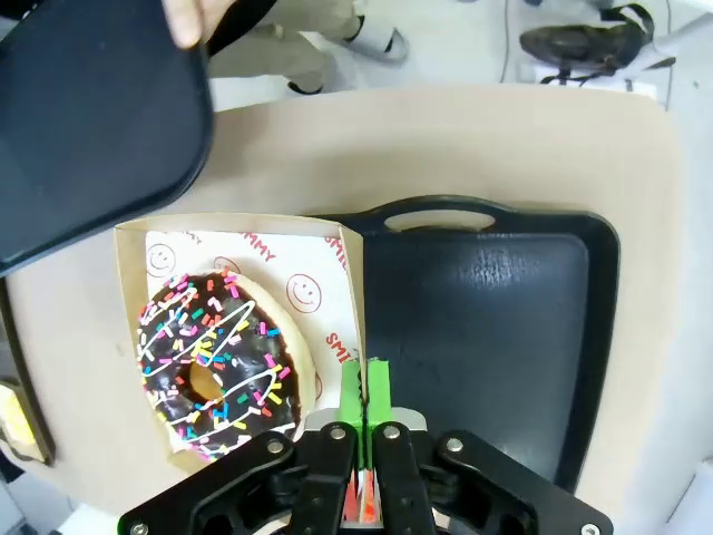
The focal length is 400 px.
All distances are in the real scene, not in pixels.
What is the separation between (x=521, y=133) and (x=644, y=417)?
11.82 inches

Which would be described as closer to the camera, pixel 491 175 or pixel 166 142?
pixel 166 142

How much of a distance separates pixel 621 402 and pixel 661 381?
48mm

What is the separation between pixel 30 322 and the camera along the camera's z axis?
457 millimetres

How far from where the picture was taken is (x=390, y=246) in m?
0.324

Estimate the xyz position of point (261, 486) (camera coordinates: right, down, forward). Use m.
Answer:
(-0.023, 0.051, 0.087)

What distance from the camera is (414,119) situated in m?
0.302

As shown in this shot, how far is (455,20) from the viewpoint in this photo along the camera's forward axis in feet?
3.366

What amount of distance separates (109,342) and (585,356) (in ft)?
1.672

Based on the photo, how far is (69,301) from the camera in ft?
1.390

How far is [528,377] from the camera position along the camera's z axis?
0.325m

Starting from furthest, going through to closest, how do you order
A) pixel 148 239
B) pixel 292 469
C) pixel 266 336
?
pixel 148 239, pixel 266 336, pixel 292 469

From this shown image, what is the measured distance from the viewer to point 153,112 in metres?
0.242

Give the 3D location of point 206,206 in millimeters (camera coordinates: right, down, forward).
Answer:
(-140, -65, 354)

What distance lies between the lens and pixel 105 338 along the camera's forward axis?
16.58 inches

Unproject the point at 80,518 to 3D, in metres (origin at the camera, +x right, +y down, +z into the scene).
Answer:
(-0.648, 0.565, 0.661)

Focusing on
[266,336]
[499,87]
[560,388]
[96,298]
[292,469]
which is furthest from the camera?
[96,298]

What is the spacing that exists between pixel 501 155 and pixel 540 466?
295mm

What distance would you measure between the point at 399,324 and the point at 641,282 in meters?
0.219

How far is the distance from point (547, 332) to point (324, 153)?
0.239 m

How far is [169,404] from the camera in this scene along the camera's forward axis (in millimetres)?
159

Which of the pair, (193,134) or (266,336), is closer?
(266,336)

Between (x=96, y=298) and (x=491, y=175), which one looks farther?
(x=96, y=298)
